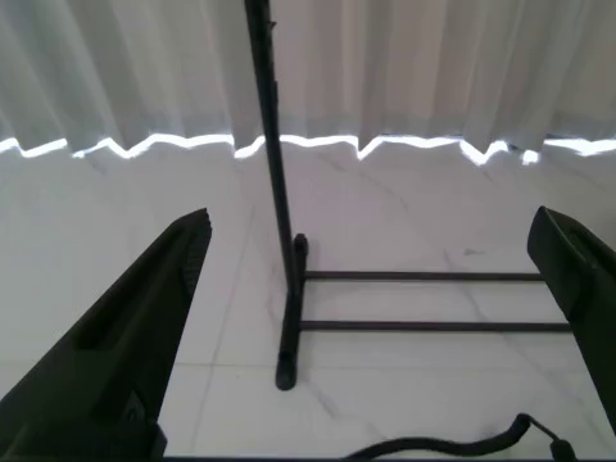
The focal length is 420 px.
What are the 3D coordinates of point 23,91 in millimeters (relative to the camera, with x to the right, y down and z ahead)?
(-903, -445, 1378)

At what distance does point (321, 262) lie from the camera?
1.049 m

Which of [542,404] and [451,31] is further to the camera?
[451,31]

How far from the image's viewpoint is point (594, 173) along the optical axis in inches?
50.48

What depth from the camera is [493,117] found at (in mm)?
1282

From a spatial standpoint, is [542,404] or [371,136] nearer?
[542,404]

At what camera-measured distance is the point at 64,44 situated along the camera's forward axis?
1.292 m

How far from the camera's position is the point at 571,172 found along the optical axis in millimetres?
1293

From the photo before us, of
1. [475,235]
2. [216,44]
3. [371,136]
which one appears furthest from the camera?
[371,136]

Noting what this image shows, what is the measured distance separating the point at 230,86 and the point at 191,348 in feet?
2.714

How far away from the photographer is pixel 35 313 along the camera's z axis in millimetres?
975

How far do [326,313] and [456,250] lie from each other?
38.7 cm

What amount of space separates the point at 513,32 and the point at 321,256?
2.731 ft

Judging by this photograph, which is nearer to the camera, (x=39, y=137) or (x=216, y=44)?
(x=216, y=44)

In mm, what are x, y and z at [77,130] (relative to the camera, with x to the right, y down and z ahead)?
(-773, -340, 1448)

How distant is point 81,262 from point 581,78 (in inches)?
61.24

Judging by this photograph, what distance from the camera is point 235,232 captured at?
114.8 cm

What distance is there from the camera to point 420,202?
120.5 centimetres

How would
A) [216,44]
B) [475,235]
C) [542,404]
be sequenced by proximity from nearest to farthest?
[542,404]
[475,235]
[216,44]

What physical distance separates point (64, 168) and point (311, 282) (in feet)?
3.180

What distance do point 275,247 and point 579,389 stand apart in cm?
74.3

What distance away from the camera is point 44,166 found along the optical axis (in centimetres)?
142.6

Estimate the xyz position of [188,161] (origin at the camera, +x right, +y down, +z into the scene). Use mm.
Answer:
(-400, -236, 1429)
